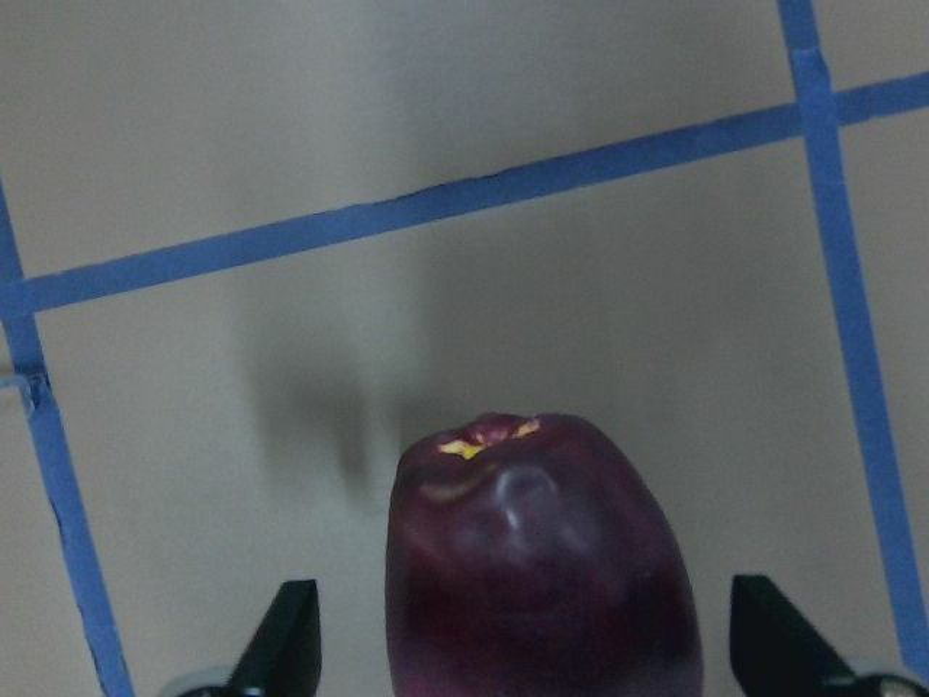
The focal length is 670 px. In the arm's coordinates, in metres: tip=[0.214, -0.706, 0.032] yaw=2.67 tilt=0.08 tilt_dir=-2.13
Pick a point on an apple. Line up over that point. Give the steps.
Apple: at (540, 568)
Where the gripper would land: (520, 592)
Offset right in the image ≈ 0.004 m
Offset up in the image ≈ 0.008 m
Image right, in the arm's axes = (cos(yaw), sin(yaw)) = (cos(2.67), sin(2.67)) = (-0.891, 0.454)
Image up, in the arm's axes = (-sin(yaw), cos(yaw)) = (-0.454, -0.891)
Move = offset right × image right + offset up × image up = 0.004 × (-0.891, 0.454) + 0.008 × (-0.454, -0.891) = (-0.007, -0.005) m
Goal = tip + move = (0.214, -0.706) + (-0.007, -0.005) = (0.207, -0.711) m
Length of the move = √((-0.007)² + (-0.005)²) = 0.009 m
Lined up before moving (within 0.02 m)? 0.009 < 0.02, so yes
